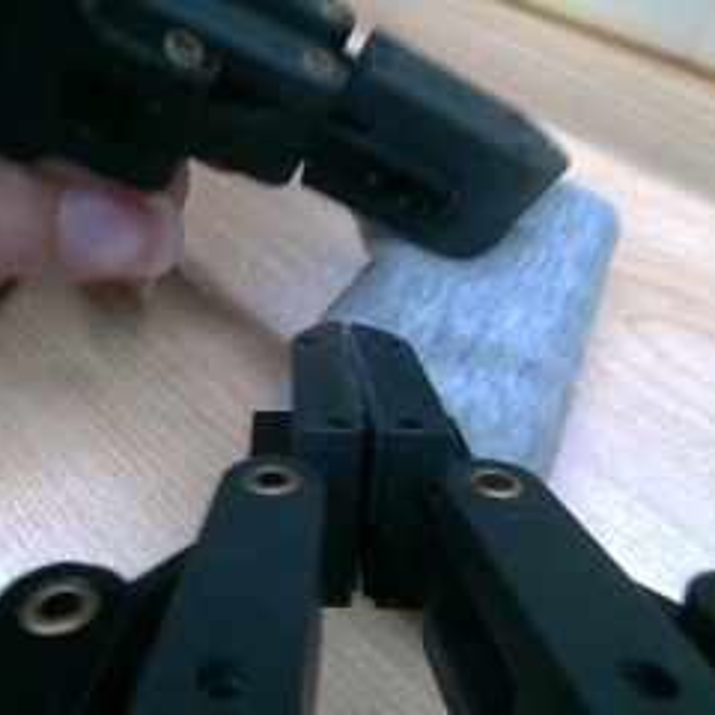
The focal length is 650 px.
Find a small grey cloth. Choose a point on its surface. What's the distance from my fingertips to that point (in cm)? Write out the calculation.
Where the fingertips would meet: pixel (342, 394), depth ≈ 11.2 cm
Small grey cloth: pixel (490, 314), depth ≈ 11.0 cm
Forward = object depth - fingertip depth = 11.0 - 11.2 = -0.2 cm
Right of the fingertips ≈ 2.5 cm
Down from the fingertips ≈ -1.4 cm
Straight-line distance = √(forward² + right² + down²) = √((-0.2)² + 2.5² + (-1.4)²) = 2.9 cm
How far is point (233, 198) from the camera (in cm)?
16.9
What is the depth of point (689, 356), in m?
0.13
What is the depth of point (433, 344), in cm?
10.9
